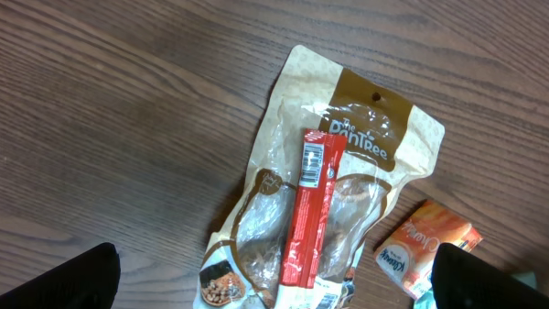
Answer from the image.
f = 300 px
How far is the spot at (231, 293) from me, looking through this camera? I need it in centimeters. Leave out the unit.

24.4

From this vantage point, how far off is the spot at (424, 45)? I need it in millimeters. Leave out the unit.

251

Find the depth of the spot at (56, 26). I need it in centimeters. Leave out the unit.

20.8

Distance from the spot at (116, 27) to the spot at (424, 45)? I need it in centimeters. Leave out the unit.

24.4

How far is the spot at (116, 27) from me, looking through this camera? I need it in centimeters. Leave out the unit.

21.4

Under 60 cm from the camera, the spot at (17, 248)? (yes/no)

Yes.

